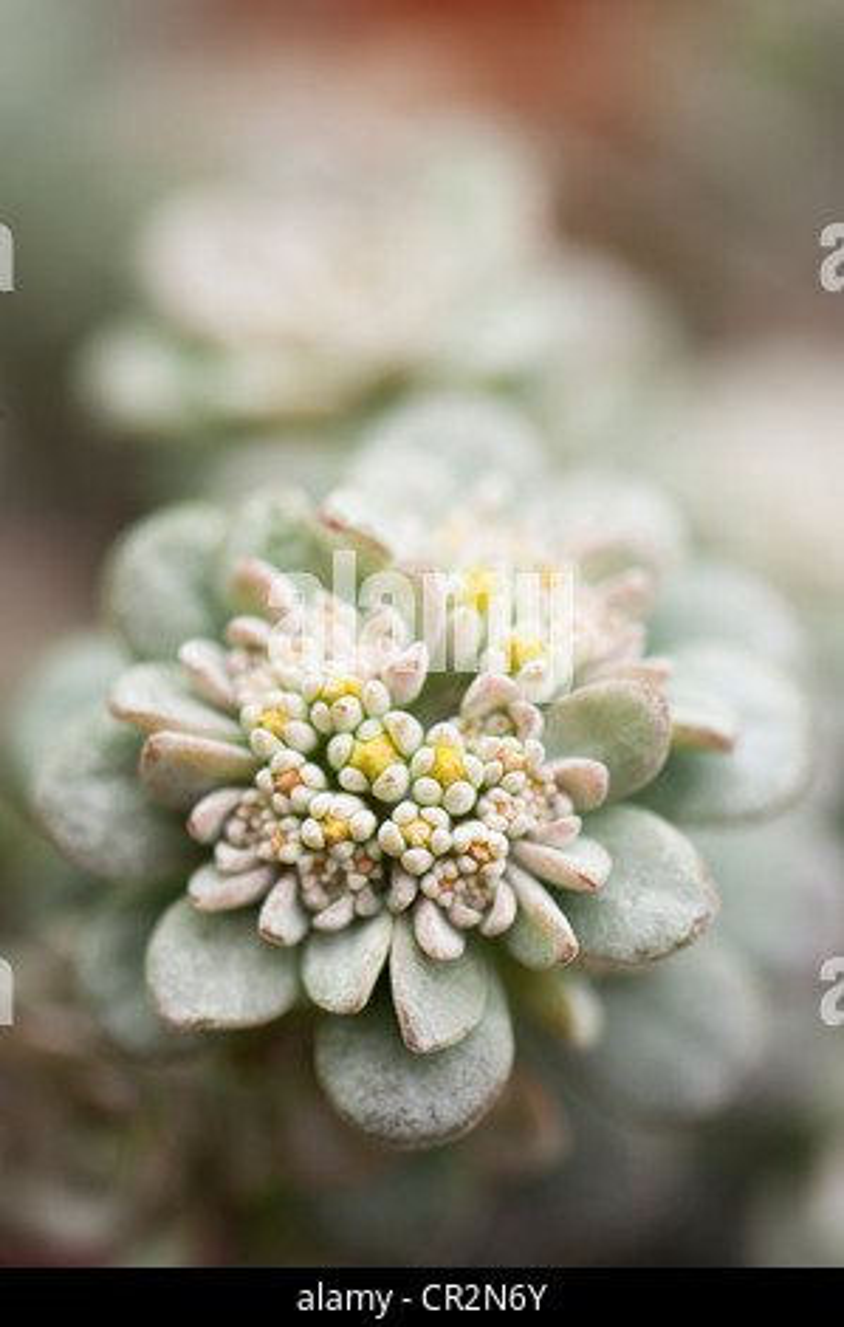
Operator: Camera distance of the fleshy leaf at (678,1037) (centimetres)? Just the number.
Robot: 14.3
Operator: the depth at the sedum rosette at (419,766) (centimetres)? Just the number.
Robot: 12.7
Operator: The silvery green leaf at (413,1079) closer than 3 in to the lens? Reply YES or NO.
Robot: NO
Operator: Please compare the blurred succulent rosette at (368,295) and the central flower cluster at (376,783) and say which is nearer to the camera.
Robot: central flower cluster
